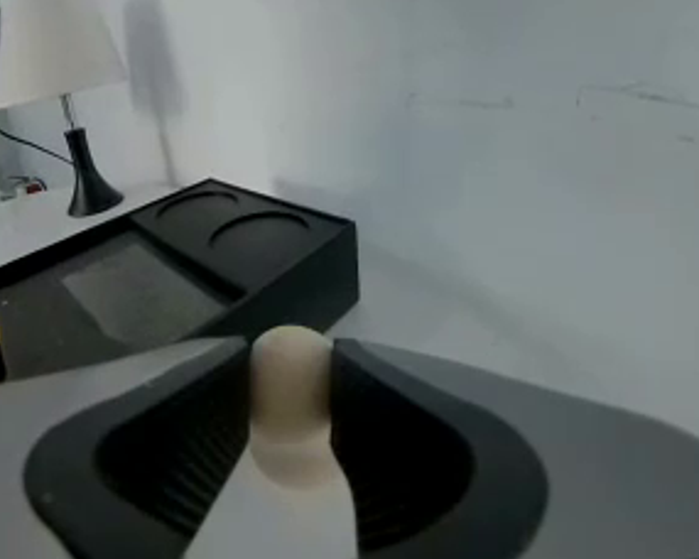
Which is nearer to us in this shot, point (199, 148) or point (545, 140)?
Point (545, 140).
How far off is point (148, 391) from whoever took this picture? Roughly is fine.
Approx. 8cm.
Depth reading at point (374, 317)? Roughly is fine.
Approx. 33cm.
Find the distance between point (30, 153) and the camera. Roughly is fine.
Approx. 159cm.
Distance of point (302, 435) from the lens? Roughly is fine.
Approx. 12cm.
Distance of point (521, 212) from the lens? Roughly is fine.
Approx. 30cm.
